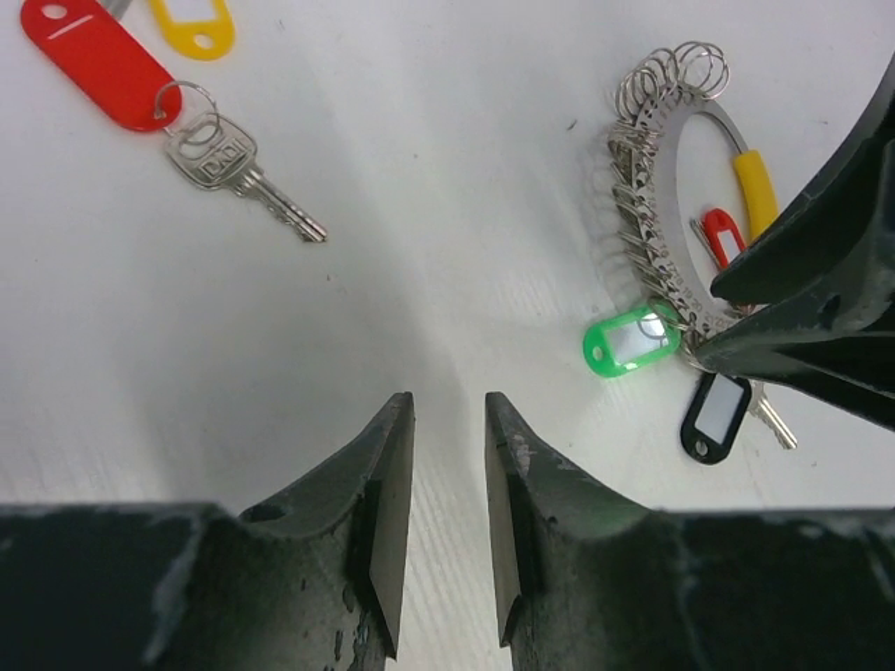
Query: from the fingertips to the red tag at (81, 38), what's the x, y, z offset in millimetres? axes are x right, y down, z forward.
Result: (-105, -104, 5)
